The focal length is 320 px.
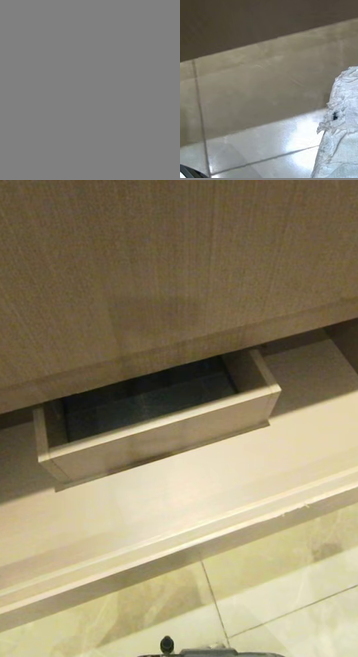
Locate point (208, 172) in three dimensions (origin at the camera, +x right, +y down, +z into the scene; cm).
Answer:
(-11.6, 17.0, 67.4)

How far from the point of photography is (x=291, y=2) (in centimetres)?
44.0

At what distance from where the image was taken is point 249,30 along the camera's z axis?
490 millimetres

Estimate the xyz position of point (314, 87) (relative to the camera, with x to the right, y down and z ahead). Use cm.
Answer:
(9.9, -0.3, 68.0)

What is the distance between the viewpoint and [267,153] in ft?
2.155

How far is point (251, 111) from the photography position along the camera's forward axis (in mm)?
695

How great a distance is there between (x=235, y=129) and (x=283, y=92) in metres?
0.125

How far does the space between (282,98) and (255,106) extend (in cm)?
5.8

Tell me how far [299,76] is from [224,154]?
223 mm

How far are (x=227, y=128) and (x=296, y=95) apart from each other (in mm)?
160

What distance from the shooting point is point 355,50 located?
26.96 inches

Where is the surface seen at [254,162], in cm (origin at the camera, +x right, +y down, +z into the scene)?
(-2.8, 14.9, 65.8)

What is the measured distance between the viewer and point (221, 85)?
0.732m

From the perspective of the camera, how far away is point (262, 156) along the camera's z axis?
2.158 ft

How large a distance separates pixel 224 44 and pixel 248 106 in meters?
0.216

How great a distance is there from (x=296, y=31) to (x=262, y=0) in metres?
0.103

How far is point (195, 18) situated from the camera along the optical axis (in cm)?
44.4

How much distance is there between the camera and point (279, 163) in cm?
64.5
